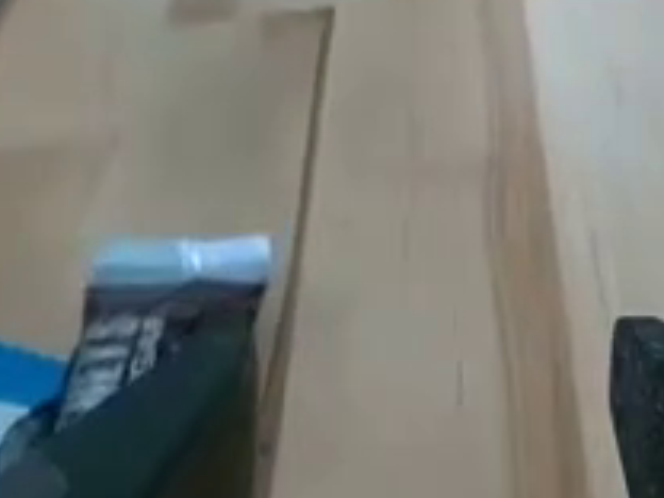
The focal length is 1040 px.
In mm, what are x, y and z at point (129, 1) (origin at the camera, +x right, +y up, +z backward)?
(-52, 63, -260)

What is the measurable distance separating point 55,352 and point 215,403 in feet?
0.316

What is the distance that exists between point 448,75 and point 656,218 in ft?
0.193

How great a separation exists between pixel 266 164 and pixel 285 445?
0.067 metres

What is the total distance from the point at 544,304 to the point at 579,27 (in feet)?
0.265

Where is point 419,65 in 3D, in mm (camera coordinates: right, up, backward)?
(19, 39, -218)

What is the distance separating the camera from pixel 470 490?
0.142m

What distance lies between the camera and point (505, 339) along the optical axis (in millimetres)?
160

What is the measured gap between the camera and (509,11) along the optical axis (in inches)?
9.01

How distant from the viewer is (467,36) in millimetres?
224

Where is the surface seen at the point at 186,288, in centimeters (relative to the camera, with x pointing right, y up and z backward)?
(-2.3, -0.6, -16.5)

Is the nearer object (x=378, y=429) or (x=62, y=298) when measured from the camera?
(x=378, y=429)

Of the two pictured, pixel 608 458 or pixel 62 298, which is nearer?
pixel 608 458

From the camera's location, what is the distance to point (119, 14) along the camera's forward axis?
257 mm

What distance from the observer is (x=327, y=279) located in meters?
0.177

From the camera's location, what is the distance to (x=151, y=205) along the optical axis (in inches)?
7.81

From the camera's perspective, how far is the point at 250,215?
0.192 metres

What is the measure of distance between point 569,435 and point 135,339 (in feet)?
0.211

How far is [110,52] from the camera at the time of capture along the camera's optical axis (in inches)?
9.56

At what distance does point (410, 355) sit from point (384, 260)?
22 mm
